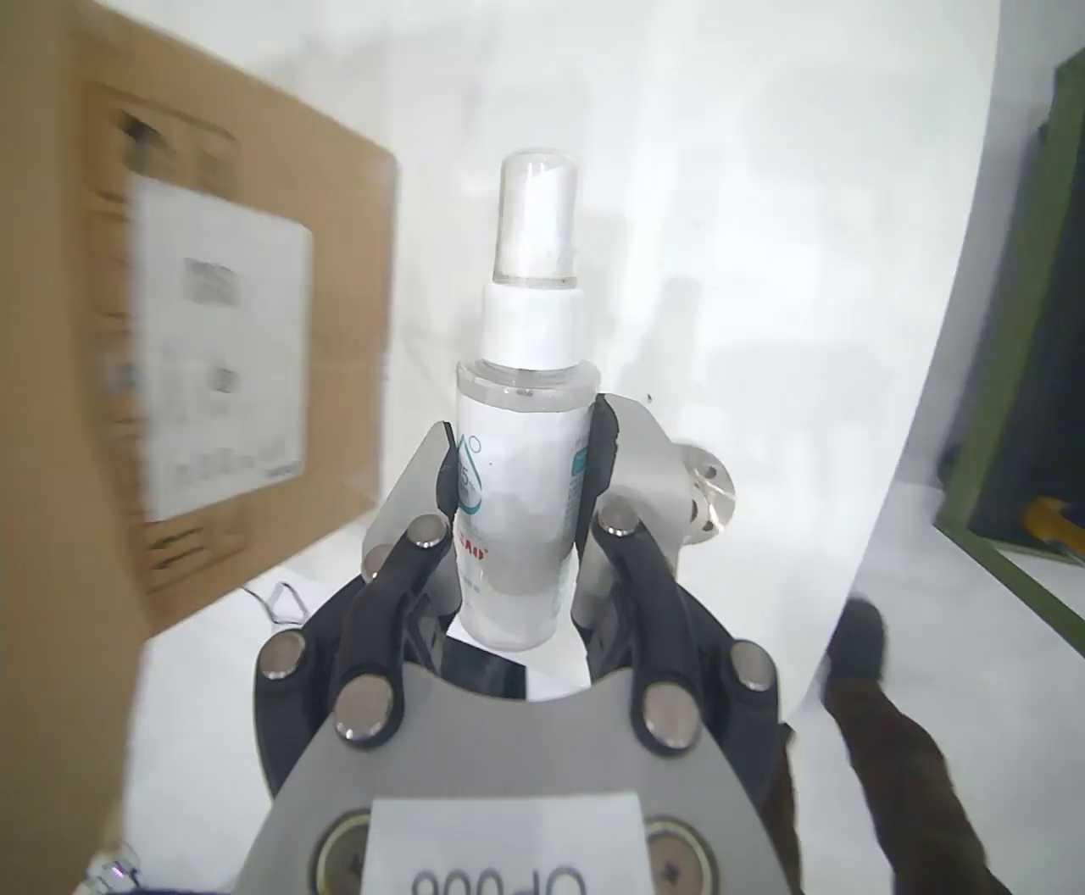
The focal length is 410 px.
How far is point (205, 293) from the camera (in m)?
0.15
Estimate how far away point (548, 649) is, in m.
0.28
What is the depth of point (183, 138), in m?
0.13
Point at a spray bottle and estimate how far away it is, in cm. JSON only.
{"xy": [525, 399], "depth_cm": 9.5}
